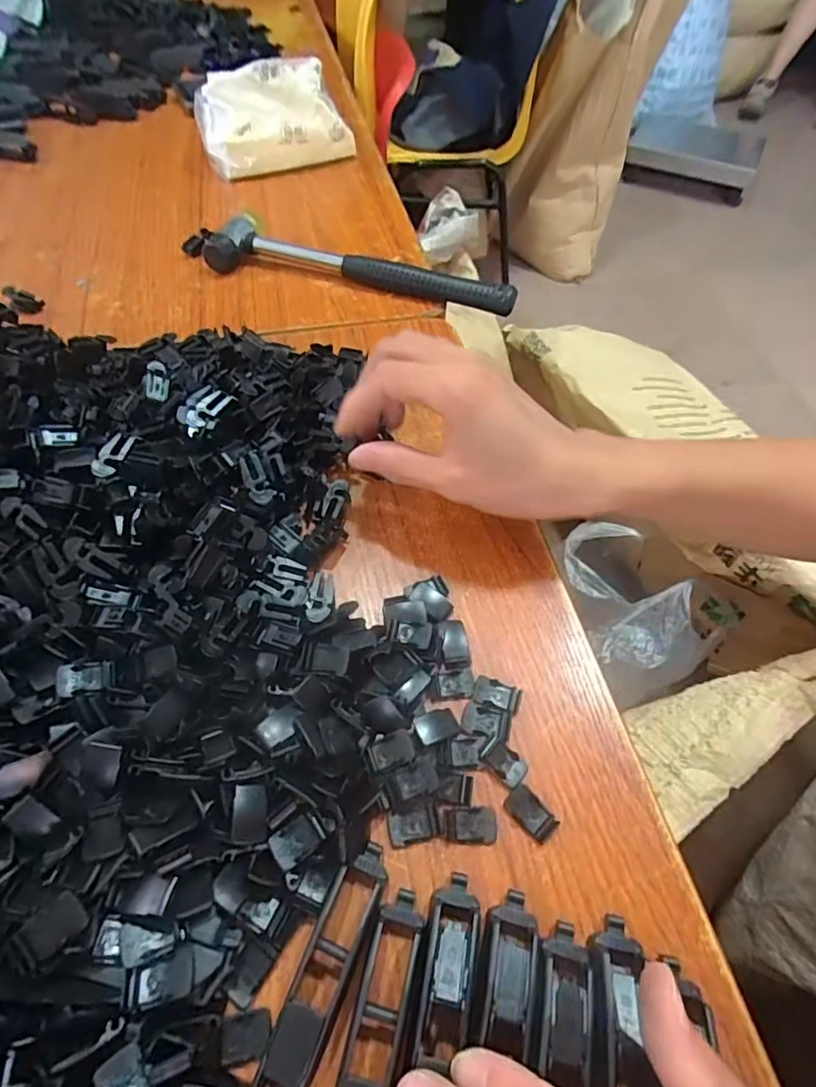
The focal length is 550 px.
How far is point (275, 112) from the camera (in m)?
0.50
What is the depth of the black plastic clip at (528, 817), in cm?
21.7
